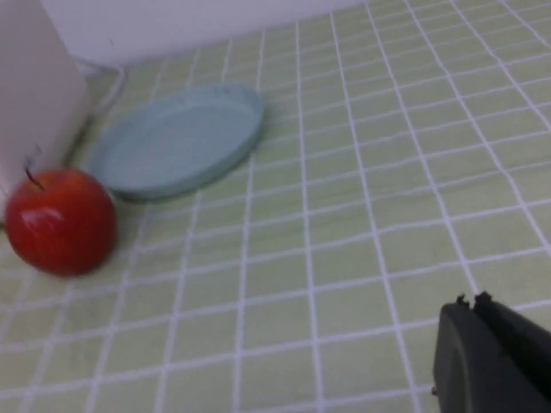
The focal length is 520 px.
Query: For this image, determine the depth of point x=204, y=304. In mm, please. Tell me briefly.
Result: Depth: 355 mm.
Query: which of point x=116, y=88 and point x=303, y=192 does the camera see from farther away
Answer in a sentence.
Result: Point x=116, y=88 lies farther out.
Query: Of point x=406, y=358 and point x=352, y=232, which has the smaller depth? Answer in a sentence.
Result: Point x=406, y=358 is closest.
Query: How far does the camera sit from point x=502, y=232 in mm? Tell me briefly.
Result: About 328 mm from the camera.
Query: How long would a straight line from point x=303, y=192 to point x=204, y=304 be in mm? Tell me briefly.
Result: Looks like 125 mm.
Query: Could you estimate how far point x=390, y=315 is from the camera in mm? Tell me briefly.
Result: Approximately 303 mm.
